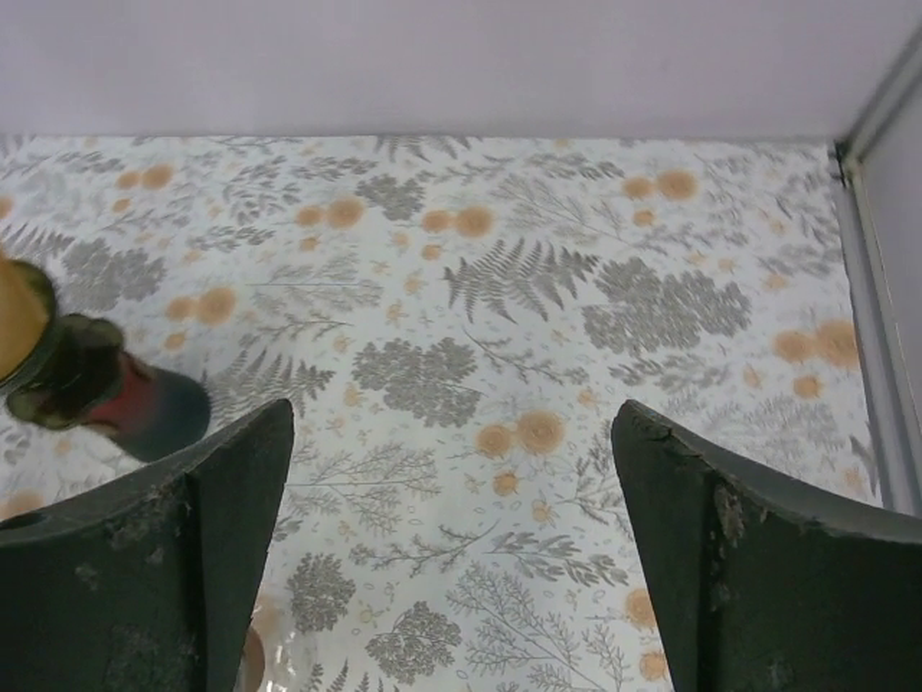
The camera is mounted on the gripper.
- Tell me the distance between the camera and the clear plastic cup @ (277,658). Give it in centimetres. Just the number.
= 45.2
